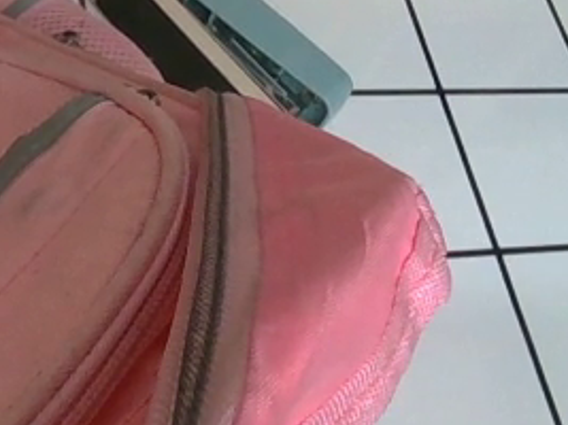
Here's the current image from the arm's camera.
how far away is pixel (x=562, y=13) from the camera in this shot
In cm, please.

about 57.0 cm

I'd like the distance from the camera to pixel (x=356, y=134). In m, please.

about 0.469 m

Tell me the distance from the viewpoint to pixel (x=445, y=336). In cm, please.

about 42.8 cm

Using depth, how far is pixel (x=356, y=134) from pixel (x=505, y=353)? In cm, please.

about 13.4 cm

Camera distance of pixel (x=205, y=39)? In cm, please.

about 41.5 cm

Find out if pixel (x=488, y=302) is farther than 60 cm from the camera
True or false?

false

